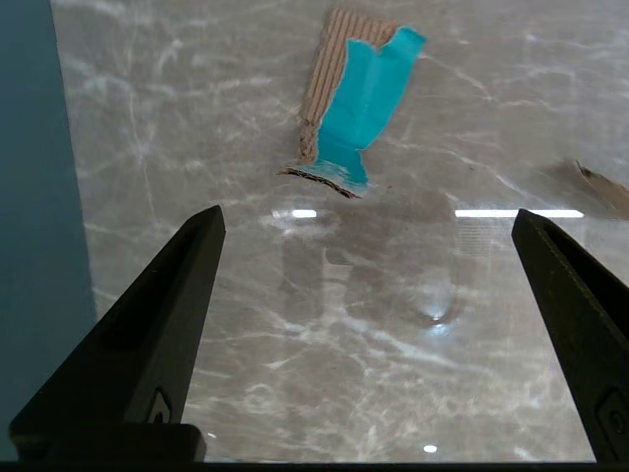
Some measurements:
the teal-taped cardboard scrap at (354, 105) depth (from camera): 20 cm
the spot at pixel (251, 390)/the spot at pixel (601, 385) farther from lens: The spot at pixel (251, 390)
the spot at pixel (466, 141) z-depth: 20 cm
